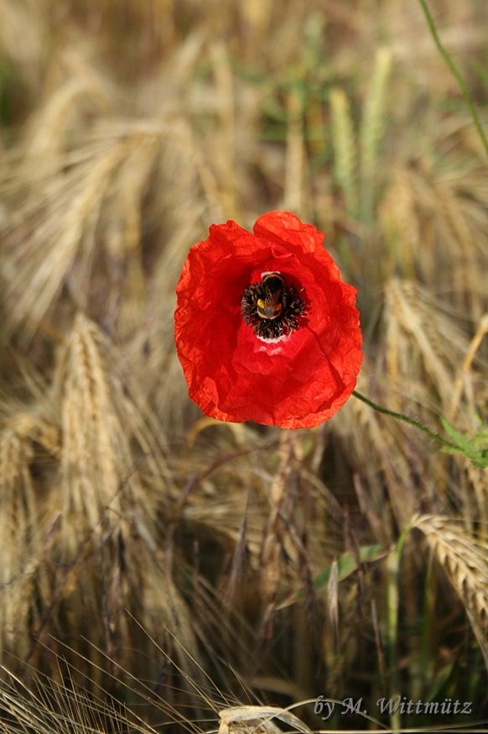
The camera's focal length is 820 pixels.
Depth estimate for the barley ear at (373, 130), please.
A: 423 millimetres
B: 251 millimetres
A: 423 millimetres
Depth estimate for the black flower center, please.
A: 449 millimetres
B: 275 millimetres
B: 275 millimetres
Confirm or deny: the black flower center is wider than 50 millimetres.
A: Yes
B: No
B: No
